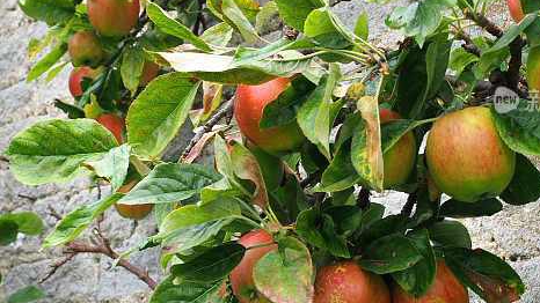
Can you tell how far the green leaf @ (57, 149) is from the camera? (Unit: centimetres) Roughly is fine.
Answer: ~86 cm
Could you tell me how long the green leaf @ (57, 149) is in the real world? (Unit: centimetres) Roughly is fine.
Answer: ~8 cm
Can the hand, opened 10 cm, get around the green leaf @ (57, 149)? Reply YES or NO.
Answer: YES
